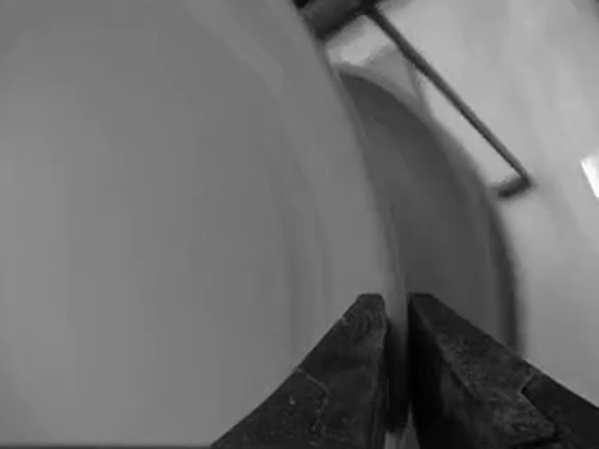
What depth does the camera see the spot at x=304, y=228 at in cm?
About 13.9 centimeters.
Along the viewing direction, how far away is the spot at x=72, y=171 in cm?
About 17.8 centimeters.
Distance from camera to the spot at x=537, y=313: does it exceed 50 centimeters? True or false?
False.
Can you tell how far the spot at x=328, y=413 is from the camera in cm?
About 6.5 centimeters.
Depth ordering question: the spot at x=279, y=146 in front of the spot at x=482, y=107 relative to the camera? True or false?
True.
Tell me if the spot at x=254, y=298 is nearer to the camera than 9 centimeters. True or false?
False.
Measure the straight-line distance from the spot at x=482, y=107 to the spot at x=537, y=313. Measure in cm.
About 13.1 centimeters.
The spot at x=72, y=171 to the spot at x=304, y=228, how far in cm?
About 7.8 centimeters.
